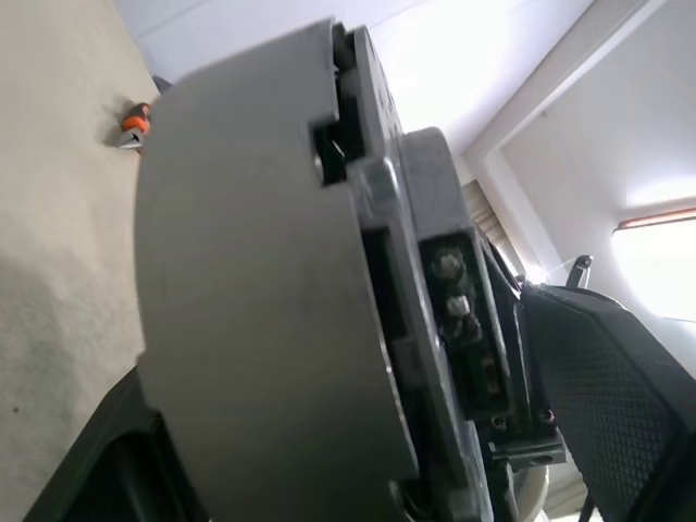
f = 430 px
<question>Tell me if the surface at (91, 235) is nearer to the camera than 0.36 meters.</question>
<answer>Yes</answer>
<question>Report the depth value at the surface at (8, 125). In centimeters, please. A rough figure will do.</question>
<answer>22</answer>
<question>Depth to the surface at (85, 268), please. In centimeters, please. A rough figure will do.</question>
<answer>22</answer>
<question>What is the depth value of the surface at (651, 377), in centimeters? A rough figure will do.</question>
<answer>6</answer>
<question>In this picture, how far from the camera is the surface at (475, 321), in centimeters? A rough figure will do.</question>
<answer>7</answer>
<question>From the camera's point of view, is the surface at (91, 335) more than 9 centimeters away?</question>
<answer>Yes</answer>
